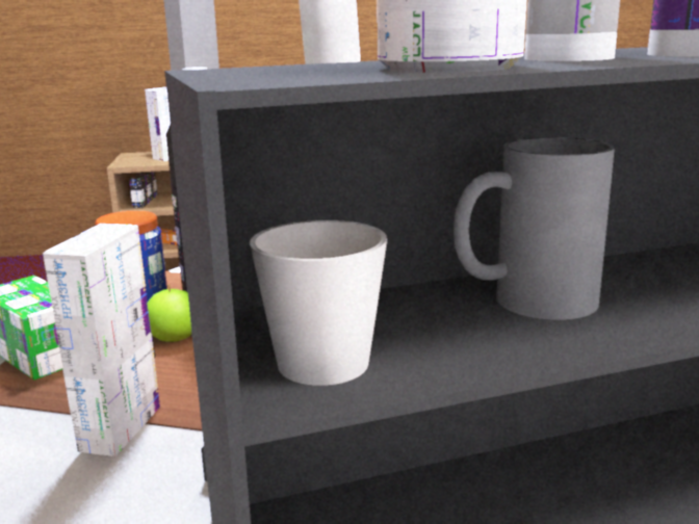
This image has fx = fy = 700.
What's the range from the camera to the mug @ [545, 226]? Its depth is about 451 mm.
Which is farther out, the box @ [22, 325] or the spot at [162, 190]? The spot at [162, 190] is the more distant one.
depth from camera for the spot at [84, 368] I'd estimate 596 mm.
